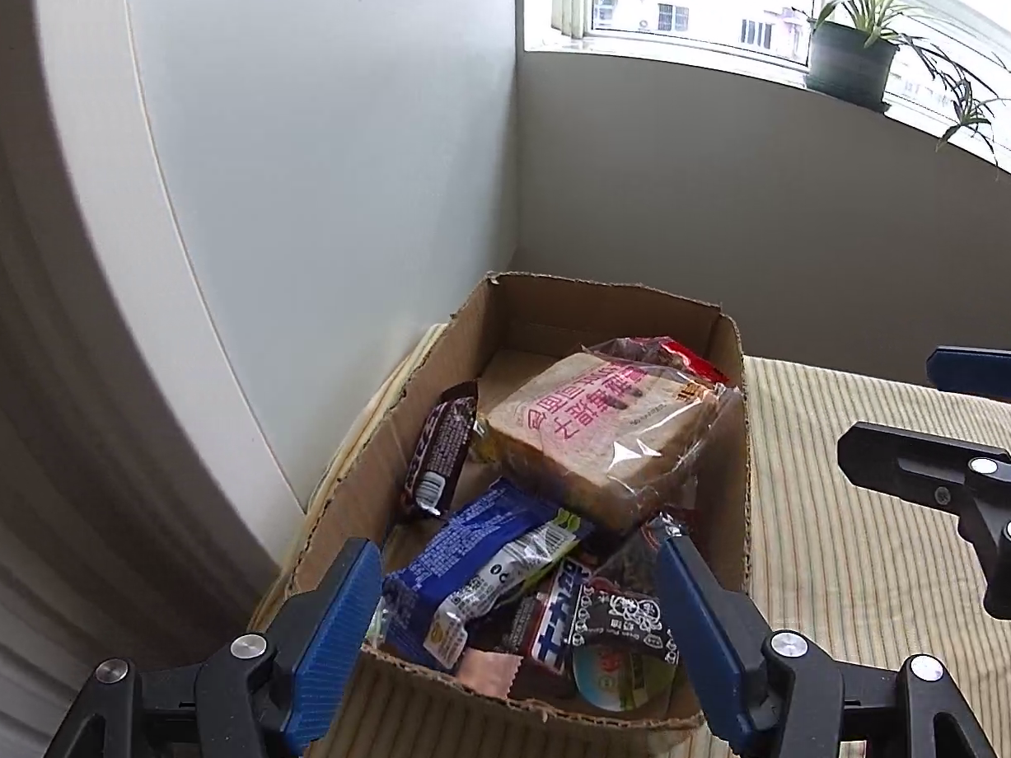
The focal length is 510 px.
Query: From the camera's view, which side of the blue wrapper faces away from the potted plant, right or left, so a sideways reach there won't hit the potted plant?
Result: left
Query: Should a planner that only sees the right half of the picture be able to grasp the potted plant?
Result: yes
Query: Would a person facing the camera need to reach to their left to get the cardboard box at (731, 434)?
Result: yes
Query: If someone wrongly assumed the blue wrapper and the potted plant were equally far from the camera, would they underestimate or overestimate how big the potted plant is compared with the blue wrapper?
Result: underestimate
